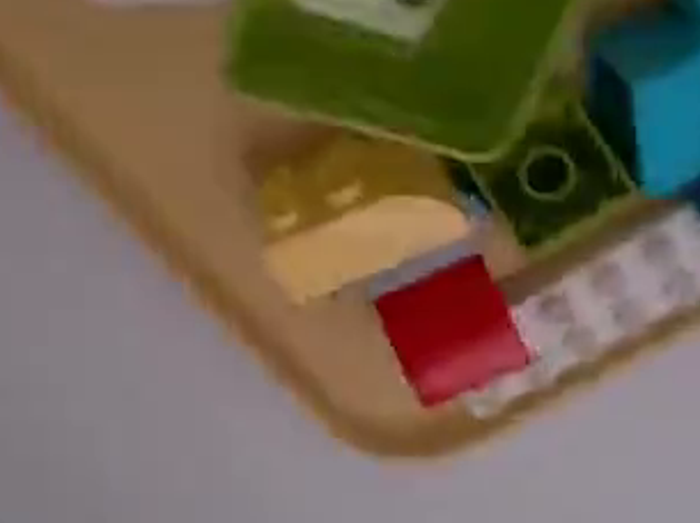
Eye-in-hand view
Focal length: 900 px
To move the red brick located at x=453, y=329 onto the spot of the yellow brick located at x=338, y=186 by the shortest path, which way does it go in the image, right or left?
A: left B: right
A
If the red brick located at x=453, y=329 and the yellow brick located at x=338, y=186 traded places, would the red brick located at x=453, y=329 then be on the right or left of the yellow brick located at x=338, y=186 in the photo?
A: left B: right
A
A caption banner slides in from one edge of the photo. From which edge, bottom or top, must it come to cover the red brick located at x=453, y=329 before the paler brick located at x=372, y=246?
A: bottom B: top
A
